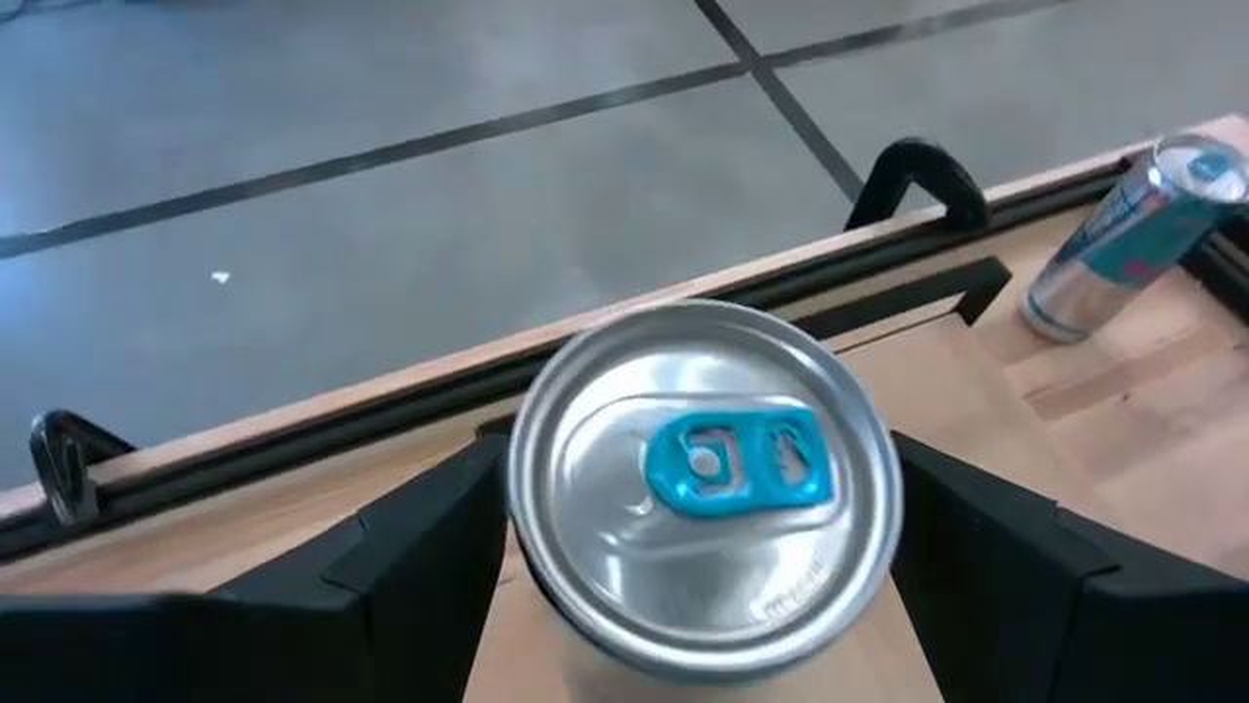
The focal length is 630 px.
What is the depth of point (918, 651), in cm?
19.7
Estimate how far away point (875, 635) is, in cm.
19.9
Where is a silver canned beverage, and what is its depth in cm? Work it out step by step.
Position in the image: (705, 481)
Endpoints: (530, 563), (890, 441)
Size in pixels = √((890 - 530)² + (563 - 441)²) = 380 px
Physical size ≈ 5.6 cm
Depth = focal length · physical size / size in pixels = 630 · 5.6 / 380 = 9.3 cm
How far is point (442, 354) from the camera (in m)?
1.41
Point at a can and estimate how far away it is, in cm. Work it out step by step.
Position in the image: (1181, 188)
Endpoints: (1103, 201), (1164, 272)
Size in pixels = √((1164 - 1103)² + (272 - 201)²) = 94 px
Physical size ≈ 5.3 cm
Depth = focal length · physical size / size in pixels = 630 · 5.3 / 94 = 35.5 cm
